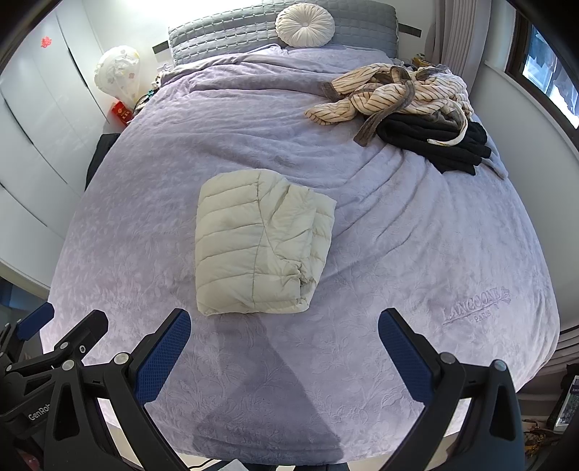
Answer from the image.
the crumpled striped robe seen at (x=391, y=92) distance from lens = 439 mm
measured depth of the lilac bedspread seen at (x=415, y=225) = 409 mm
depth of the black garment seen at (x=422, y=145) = 453 mm
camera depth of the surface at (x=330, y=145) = 581 mm
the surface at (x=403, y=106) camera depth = 425 mm
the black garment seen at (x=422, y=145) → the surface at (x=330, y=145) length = 262 mm
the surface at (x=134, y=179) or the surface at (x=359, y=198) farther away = the surface at (x=134, y=179)
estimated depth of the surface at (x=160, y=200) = 547 mm
